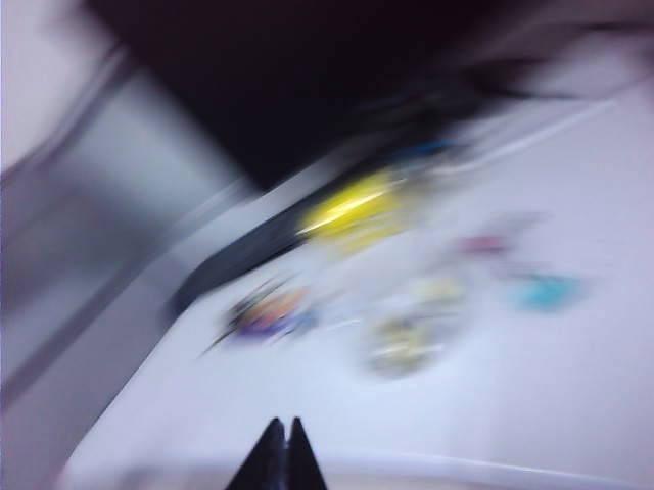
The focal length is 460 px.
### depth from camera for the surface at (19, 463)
74.3 centimeters

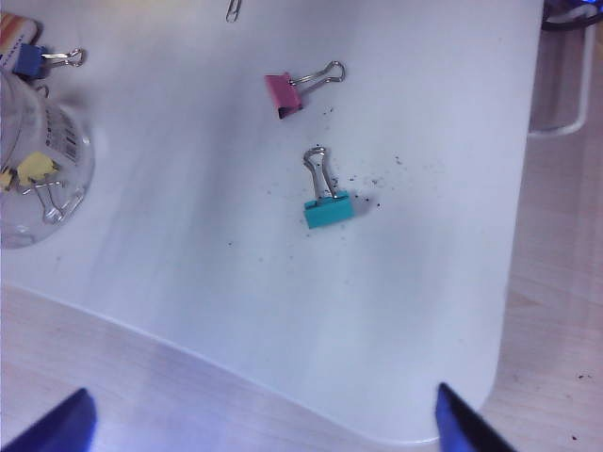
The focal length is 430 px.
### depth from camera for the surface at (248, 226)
24.8 centimeters

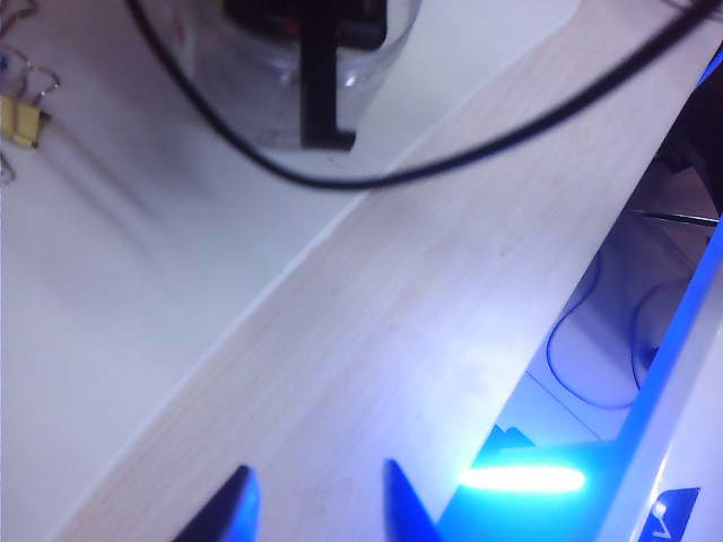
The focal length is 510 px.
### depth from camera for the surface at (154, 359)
20.9 centimeters

